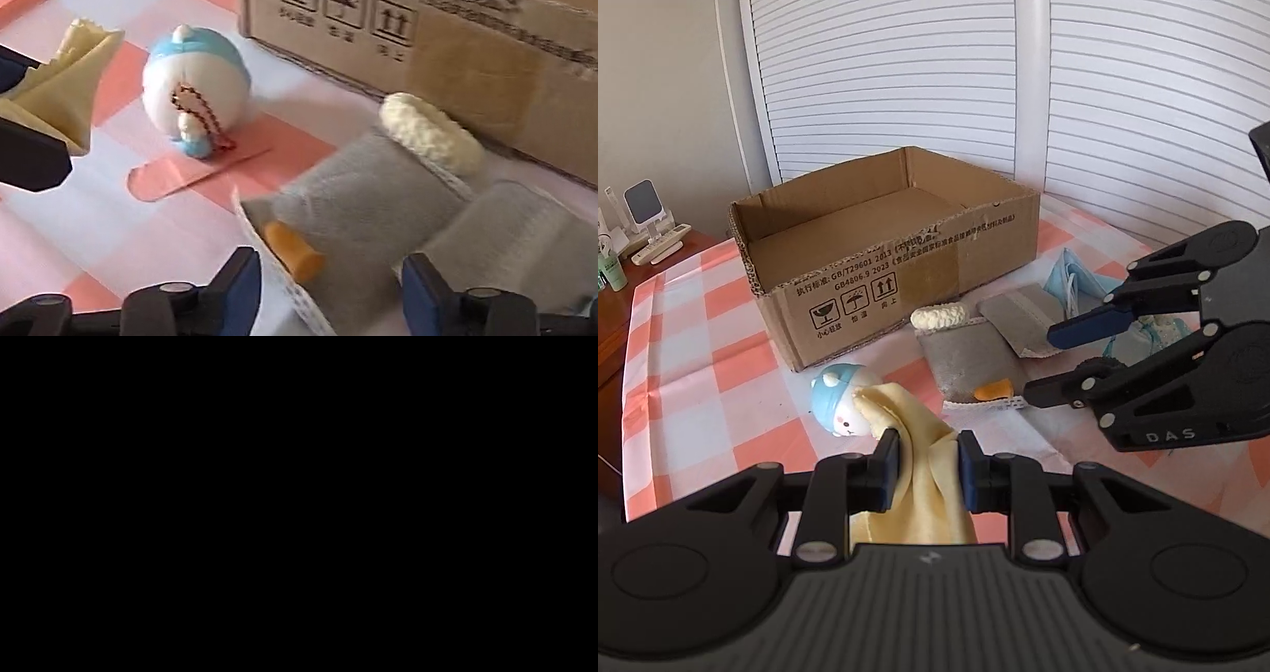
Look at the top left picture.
the blue-capped plush ball at (197, 79) grasp width ... 5 cm
